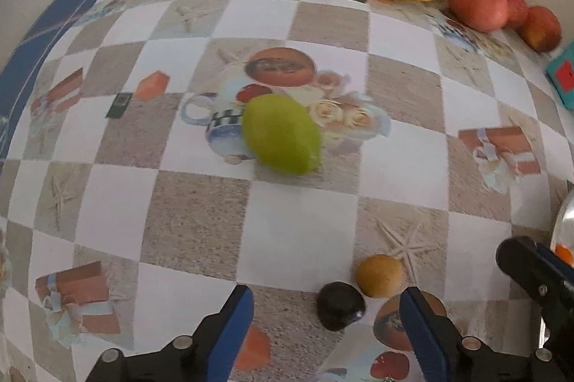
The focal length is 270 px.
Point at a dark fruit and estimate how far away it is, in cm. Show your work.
Pixel: (340, 303)
Opposite edges: (318, 316), (359, 292)
Size in pixels = √((359 − 318)² + (316 − 292)²) = 48 px
Actual size ≈ 2.5 cm
Distance = focal length × actual size / size in pixels = 270 × 2.5 / 48 = 14.1 cm
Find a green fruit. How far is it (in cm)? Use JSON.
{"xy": [279, 130], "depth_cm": 13.2}
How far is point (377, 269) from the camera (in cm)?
13.7
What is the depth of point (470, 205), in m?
0.176
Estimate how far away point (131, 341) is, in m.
0.126
